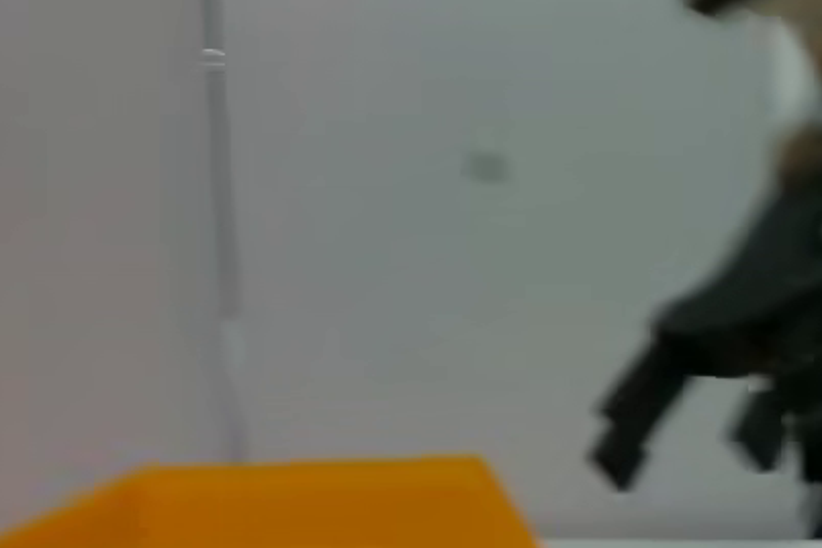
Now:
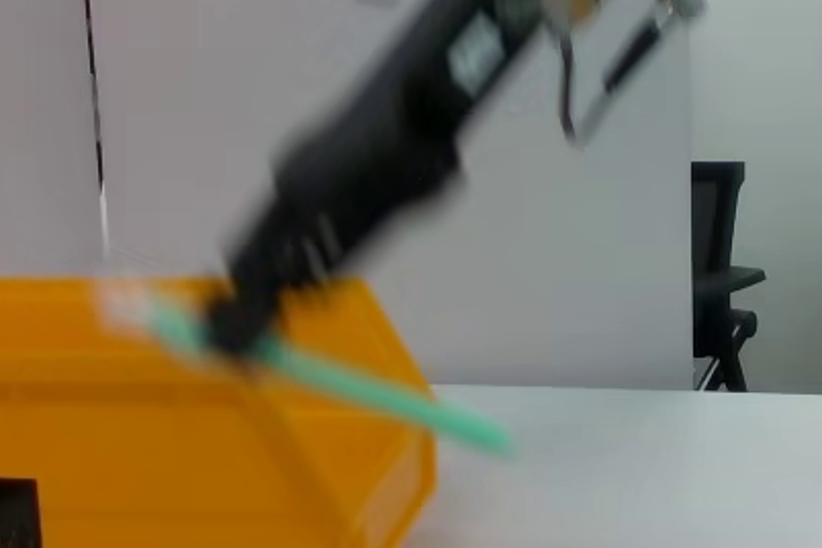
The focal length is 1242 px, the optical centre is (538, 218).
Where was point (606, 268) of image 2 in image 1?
[707, 420]
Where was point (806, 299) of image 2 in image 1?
out of view
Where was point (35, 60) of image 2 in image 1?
[172, 248]
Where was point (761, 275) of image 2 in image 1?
out of view
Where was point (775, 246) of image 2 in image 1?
out of view
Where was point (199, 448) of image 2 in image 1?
out of view
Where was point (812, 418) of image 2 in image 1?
out of view
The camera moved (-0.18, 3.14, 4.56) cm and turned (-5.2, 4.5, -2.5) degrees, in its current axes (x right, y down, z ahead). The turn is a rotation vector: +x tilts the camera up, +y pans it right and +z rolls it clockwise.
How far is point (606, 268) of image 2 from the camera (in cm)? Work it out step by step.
Match in image 1: (707, 420)
Lens distortion: small
Without the rotation = (707, 420) rotated by (5.2, -4.5, 2.5) degrees = (601, 310)
Parallax in y = 310 − 268 = 42 px
Pixels from centre = 310 − 218 = 92 px
Depth = (focal length × move down − pixels from centre × move ahead) / parallax = (1242 × 3.14 − 92 × 4.56) / 42 = (3899.88 − 419.52) / 42 = 3480.36 / 42 = 82.9 cm
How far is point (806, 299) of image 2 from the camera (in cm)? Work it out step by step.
Match in image 1: out of view, so can't triangulate
Estimated depth ≈ 263.1 cm
